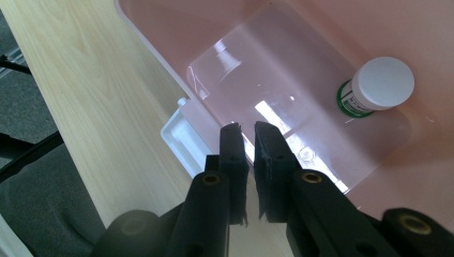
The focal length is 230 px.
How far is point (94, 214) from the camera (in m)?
0.317
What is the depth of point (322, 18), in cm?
23.1
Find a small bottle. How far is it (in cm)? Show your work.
Location: (380, 87)
Edges: (366, 63), (382, 109)
Span in the image = sqrt((382 - 366)**2 + (109 - 63)**2) = 49 px
True span ~ 3.8 cm
Distance from the camera = focal length * true span / span in the image = 230 * 3.8 / 49 = 17.8 cm
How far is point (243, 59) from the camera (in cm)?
25.3
